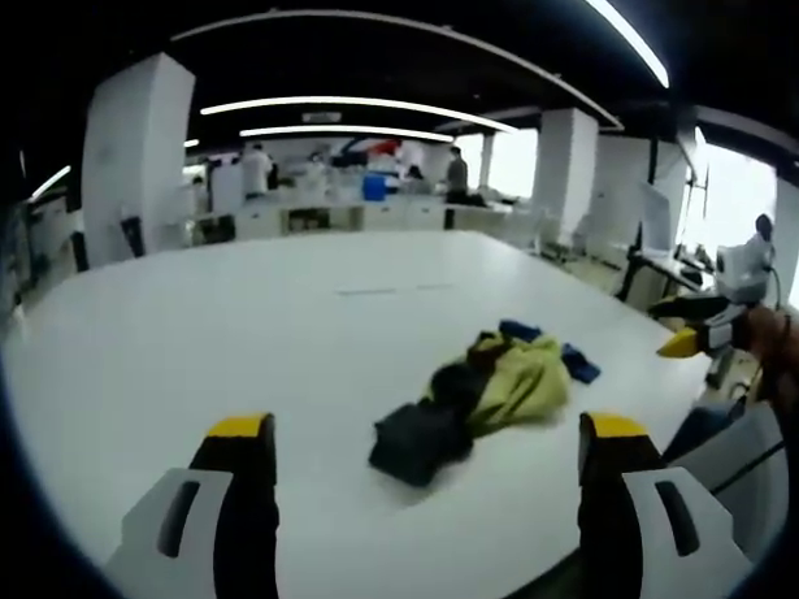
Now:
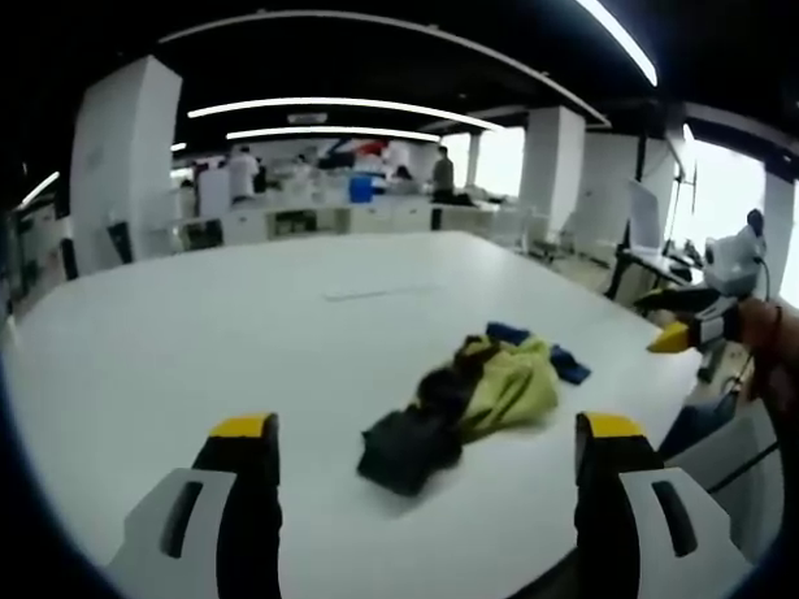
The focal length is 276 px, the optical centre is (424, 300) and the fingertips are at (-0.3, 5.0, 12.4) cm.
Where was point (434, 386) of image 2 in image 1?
[447, 380]
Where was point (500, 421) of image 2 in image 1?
[512, 416]
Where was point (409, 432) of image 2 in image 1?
[421, 424]
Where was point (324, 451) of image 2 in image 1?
[335, 442]
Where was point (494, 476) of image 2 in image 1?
[504, 470]
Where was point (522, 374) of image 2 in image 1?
[534, 371]
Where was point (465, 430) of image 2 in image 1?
[477, 424]
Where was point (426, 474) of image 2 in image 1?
[437, 466]
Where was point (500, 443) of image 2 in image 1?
[511, 438]
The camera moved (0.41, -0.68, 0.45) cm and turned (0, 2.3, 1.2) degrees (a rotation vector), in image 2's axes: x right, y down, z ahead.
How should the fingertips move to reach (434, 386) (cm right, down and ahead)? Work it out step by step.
In image 1: (447, 380)
Lens distortion: small
With the camera's turn undone = (447, 380) rotated by (0, -2.3, -1.2) degrees = (438, 379)
Shift in y = 379 - 386 = -7 px, too small to triangulate
Depth ≈ 28.9 cm
Right of the camera ≈ 1.1 cm
Down from the camera ≈ 9.3 cm
From the fingertips = (right, down, depth) - fingertips = (1.1, 9.3, 28.9) - (-0.3, 5.0, 12.4) = (1.4, 4.3, 16.5) cm
Between the fingers? no
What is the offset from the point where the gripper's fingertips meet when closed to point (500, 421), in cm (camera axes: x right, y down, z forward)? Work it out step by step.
In image 1: (512, 416)
Lens distortion: small
With the camera's turn undone = (512, 416) rotated by (0, -2.3, -1.2) degrees = (502, 413)
Shift in y = 413 - 421 = -8 px, too small to triangulate
Depth ≈ 28.8 cm
Right of the camera ≈ 8.8 cm
Down from the camera ≈ 14.0 cm
From the fingertips = (right, down, depth) - fingertips = (8.8, 14.0, 28.8) - (-0.3, 5.0, 12.4) = (9.1, 9.0, 16.4) cm
Between the fingers? no
